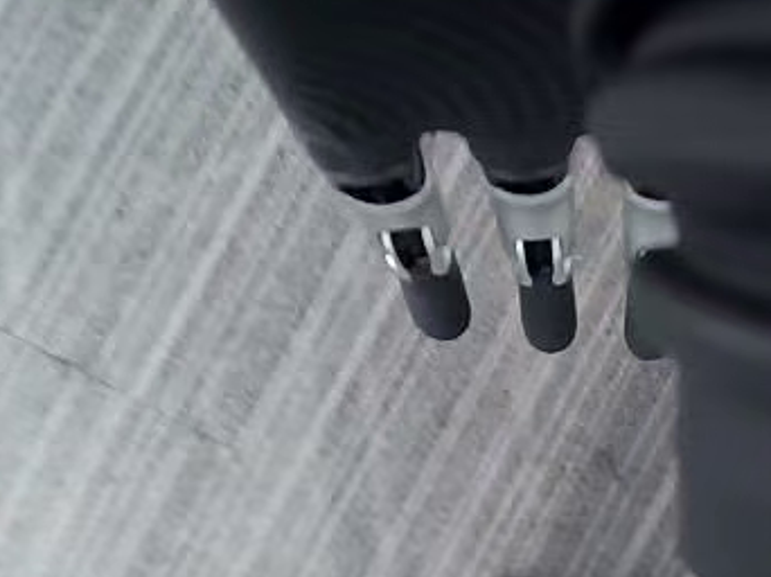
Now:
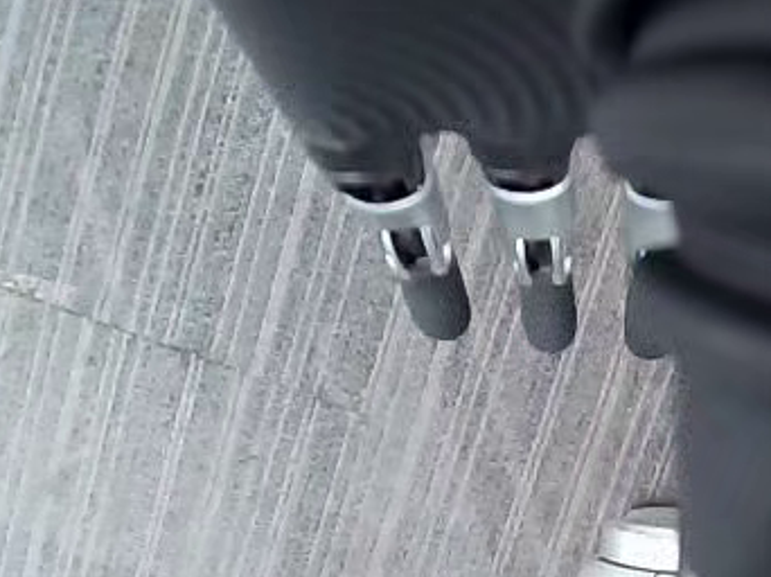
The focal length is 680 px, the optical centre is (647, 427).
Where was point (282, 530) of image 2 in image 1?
[127, 558]
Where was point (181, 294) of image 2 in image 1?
[77, 308]
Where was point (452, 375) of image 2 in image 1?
[334, 426]
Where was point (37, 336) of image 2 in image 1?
out of view
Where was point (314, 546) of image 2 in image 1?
out of view
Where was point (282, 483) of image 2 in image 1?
[138, 509]
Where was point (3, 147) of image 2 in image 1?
out of view
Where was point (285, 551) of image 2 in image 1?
out of view
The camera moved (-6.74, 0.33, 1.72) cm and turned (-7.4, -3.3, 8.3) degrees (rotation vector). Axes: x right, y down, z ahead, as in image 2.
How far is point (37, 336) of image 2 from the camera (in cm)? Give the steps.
Same point in image 1: out of view, so can't triangulate
Depth by eye ≈ 52.3 cm
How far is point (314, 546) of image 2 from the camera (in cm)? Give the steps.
Same point in image 1: out of view, so can't triangulate
Depth by eye ≈ 54.5 cm
